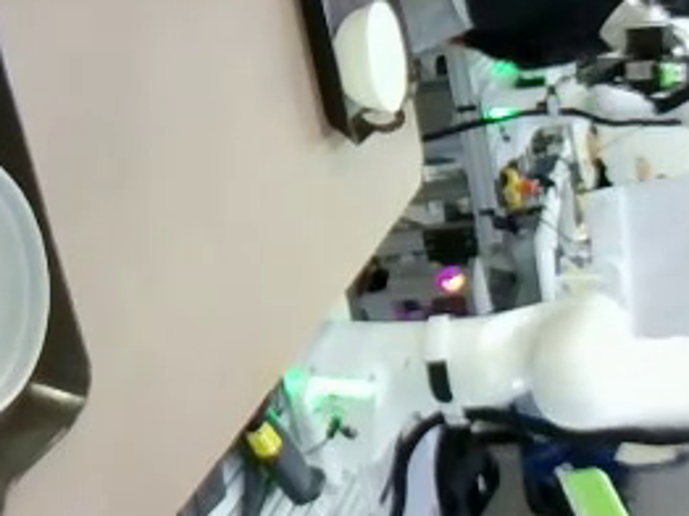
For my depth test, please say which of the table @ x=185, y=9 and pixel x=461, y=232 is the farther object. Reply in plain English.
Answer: Of the table @ x=185, y=9 and pixel x=461, y=232, the one farther from the camera is pixel x=461, y=232.
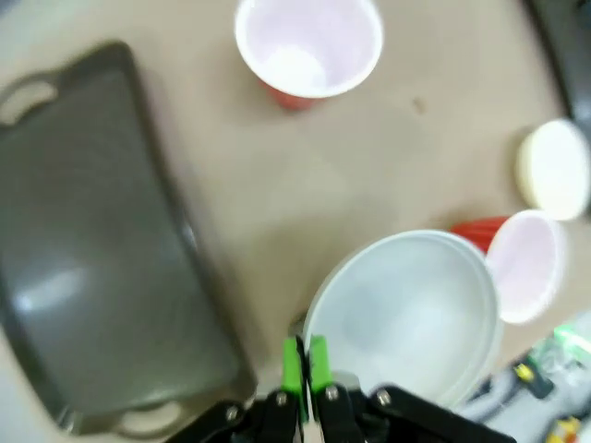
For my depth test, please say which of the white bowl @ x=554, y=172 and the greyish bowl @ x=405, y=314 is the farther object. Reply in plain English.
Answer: Of the white bowl @ x=554, y=172 and the greyish bowl @ x=405, y=314, the one farther from the camera is the white bowl.
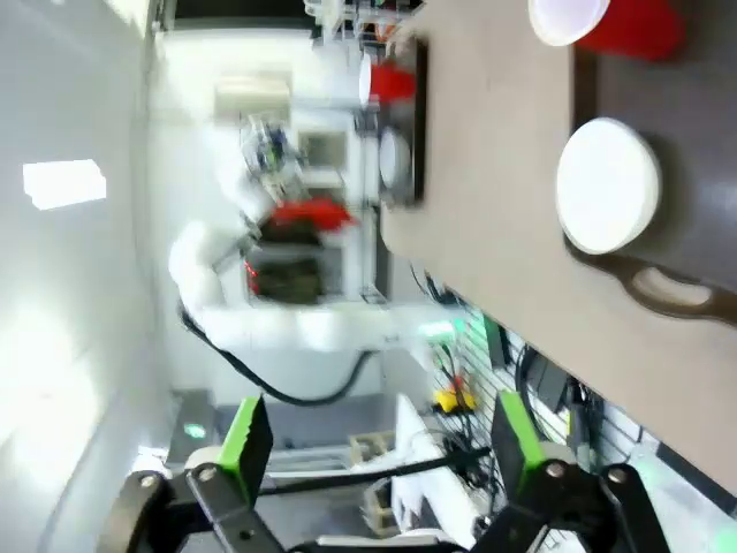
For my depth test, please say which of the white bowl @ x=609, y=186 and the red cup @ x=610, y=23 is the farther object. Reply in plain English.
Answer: Of the white bowl @ x=609, y=186 and the red cup @ x=610, y=23, the one farther from the camera is the white bowl.
